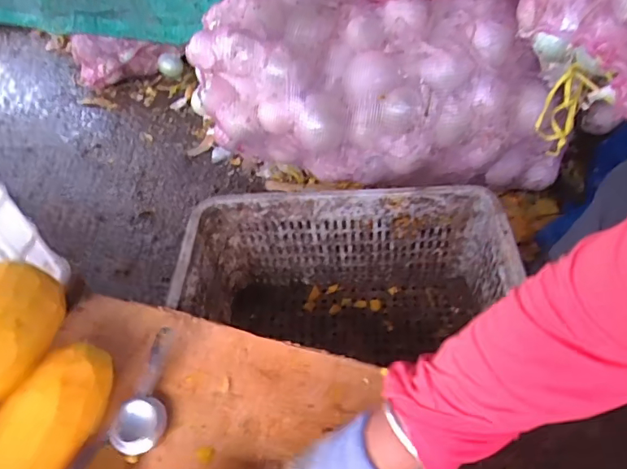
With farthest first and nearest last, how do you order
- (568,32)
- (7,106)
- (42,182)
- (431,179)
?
(7,106), (42,182), (431,179), (568,32)

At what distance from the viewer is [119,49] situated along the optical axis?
154.9 centimetres

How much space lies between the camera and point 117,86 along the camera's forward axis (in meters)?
1.643

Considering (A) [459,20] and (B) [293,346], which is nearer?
(B) [293,346]

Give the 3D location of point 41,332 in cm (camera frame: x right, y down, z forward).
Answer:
(-29.4, 10.5, 52.6)

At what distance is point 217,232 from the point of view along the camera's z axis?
89.3 centimetres

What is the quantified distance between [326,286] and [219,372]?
412 mm

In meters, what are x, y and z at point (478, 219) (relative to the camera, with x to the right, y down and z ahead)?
(0.290, -0.026, 0.829)

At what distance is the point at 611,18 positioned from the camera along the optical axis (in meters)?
0.655

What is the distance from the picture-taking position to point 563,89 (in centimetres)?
78.5

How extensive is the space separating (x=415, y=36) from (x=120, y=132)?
983 mm

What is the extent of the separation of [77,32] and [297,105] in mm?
1126

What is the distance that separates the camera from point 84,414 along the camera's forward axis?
0.532m

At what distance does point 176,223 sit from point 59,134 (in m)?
0.606

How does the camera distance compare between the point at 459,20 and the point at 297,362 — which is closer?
the point at 297,362

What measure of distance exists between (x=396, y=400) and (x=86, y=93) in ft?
5.115

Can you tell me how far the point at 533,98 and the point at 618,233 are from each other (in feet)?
2.025

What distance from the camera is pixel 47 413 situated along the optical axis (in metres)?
0.510

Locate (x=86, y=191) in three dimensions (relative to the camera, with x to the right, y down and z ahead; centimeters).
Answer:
(-60.7, -11.6, 129.1)

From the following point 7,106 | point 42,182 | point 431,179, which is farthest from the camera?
point 7,106

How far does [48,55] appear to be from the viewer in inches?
72.89

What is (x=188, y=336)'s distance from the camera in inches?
25.62

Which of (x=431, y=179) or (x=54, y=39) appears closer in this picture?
(x=431, y=179)
